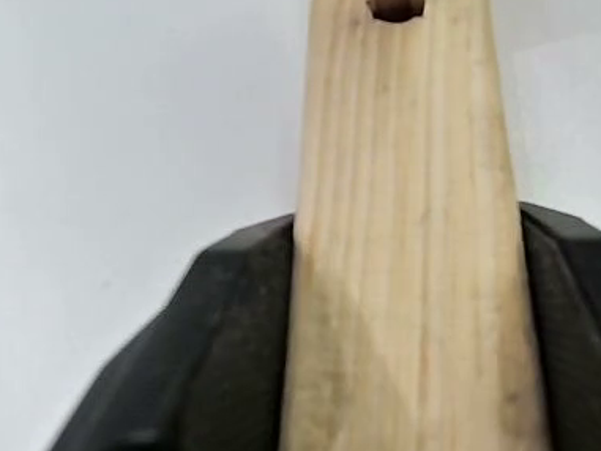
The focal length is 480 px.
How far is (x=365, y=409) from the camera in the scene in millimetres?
75

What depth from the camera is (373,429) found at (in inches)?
2.90

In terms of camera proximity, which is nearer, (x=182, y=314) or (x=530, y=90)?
(x=182, y=314)

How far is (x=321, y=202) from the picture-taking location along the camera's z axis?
0.089 metres

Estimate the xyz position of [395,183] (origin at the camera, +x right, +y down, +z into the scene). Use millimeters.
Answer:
(17, -8, 86)

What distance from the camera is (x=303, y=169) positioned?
3.65 inches

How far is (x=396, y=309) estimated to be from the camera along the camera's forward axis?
0.258 ft

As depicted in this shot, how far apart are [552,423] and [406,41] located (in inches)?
2.94

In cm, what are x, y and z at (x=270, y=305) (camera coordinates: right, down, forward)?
(-0.5, 1.3, 8.0)

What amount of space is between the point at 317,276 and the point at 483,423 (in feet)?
0.115

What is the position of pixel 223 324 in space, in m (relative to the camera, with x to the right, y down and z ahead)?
(-0.010, 0.013, 0.065)

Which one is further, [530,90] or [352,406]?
[530,90]

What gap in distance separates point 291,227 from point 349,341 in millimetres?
24

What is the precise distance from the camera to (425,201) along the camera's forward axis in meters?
0.084

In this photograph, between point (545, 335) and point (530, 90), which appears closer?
point (545, 335)

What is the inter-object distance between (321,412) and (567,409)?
36mm

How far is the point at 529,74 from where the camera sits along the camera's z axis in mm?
109

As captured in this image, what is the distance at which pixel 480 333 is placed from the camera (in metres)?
0.074

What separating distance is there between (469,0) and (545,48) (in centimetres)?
2.9

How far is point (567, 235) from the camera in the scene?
0.227 ft
